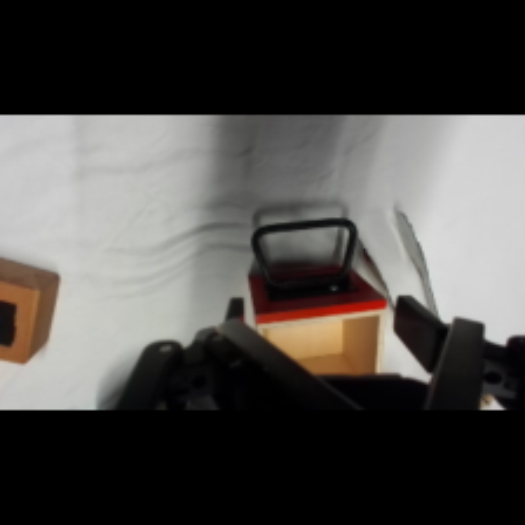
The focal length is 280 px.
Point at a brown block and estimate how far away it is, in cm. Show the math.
Pixel: (29, 296)
Edge pixels: (29, 268), (29, 359)
Span in pixels = 359 − 268 = 91 px
Actual span ≈ 9.2 cm
Depth = focal length × actual span / span in pixels = 280 × 9.2 / 91 = 28.3 cm
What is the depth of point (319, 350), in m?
0.334
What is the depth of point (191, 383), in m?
0.101
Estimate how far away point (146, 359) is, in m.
0.095
